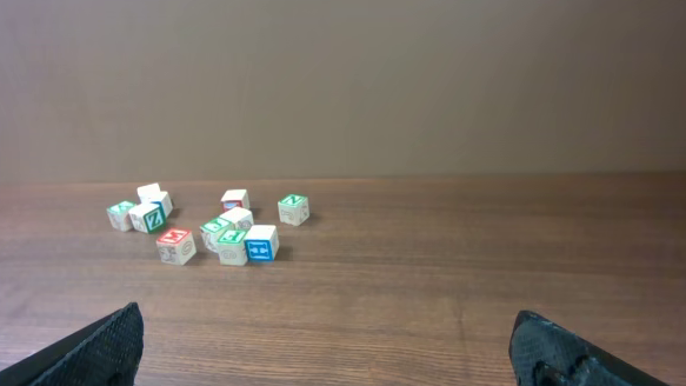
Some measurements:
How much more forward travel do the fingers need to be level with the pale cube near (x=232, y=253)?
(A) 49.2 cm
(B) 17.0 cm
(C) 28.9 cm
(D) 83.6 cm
C

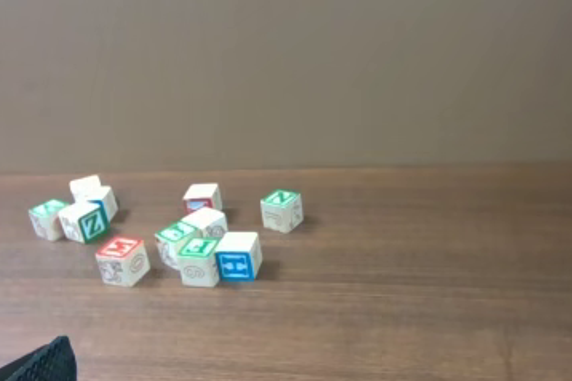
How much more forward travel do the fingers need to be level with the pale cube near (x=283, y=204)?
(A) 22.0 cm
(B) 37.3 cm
B

